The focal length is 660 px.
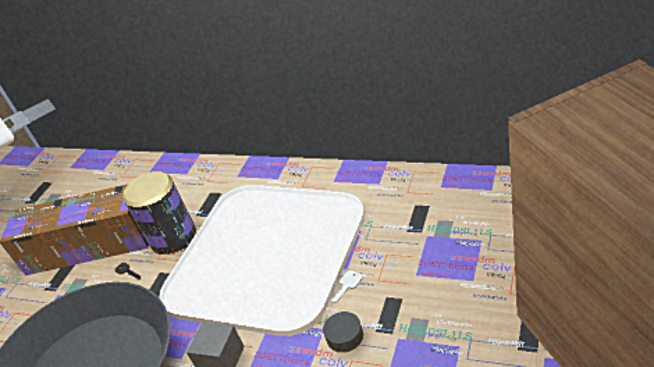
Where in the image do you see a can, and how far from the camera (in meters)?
(160,213), 0.964 meters

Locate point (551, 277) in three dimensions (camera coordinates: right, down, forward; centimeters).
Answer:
(22.7, 9.5, 66.0)

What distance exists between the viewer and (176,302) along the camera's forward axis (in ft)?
3.075

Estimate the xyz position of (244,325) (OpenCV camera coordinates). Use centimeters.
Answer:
(-10.7, 18.6, 86.9)

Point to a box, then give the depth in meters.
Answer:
(71, 231), 1.004 meters

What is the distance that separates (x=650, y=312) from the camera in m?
0.512

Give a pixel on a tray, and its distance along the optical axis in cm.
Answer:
[265, 259], 96.2 cm

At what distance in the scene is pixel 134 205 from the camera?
952 millimetres

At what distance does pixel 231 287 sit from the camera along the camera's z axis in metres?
0.936

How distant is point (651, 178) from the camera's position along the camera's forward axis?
518 mm

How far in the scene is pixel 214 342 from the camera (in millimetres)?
813

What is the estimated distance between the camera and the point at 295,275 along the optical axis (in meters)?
0.925

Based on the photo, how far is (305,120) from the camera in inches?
54.67
